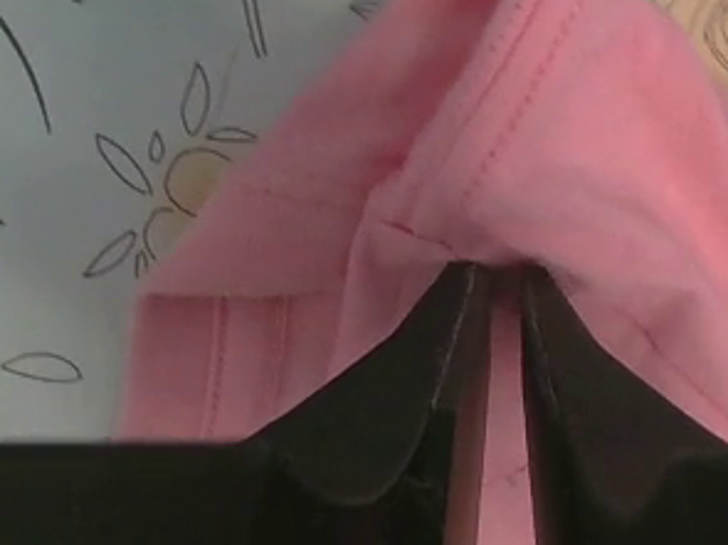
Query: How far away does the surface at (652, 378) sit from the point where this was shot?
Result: Roughly 6.1 in.
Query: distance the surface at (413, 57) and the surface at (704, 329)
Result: About 2.5 in apart.
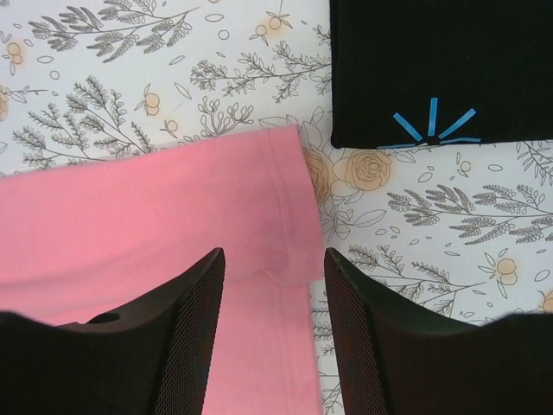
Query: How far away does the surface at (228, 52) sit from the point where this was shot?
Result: Roughly 8.0 in.
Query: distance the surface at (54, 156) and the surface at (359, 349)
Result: About 9.5 in apart.
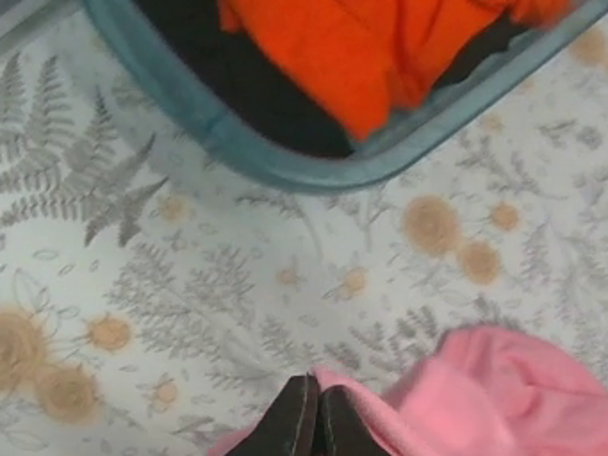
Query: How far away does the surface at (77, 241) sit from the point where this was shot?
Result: Roughly 15.5 in.
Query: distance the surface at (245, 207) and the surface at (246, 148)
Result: About 3.2 in apart.
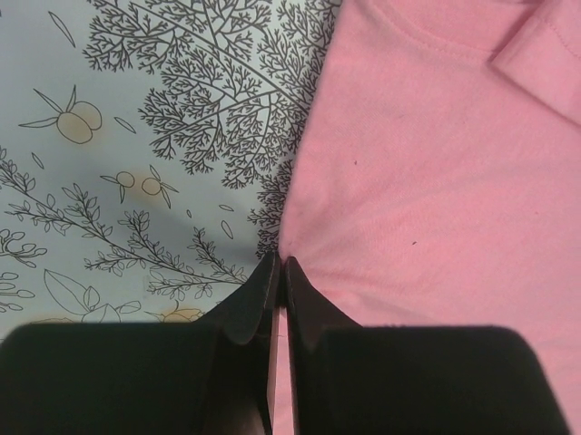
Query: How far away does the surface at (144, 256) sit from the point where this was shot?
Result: Roughly 5.6 in.
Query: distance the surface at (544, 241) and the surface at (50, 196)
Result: About 8.4 in apart.
